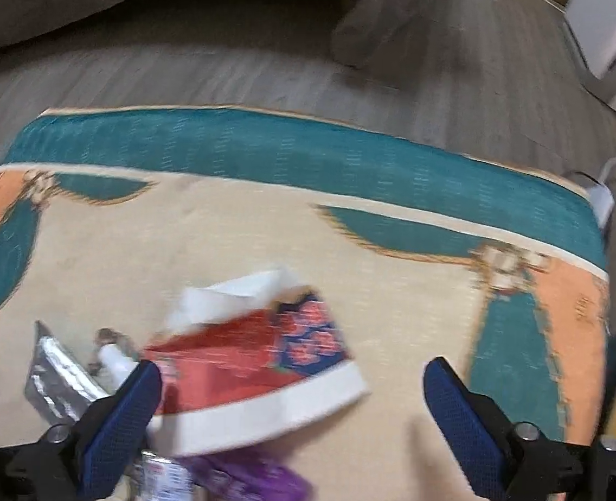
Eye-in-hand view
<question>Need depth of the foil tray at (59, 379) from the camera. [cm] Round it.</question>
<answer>14 cm.</answer>
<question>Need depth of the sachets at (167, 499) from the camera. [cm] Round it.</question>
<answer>13 cm.</answer>
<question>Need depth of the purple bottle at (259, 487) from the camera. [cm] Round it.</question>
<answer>11 cm.</answer>
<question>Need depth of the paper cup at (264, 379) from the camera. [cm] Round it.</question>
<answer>13 cm.</answer>
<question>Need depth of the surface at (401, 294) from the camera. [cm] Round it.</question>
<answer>16 cm.</answer>
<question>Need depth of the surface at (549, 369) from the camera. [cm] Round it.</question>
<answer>14 cm.</answer>
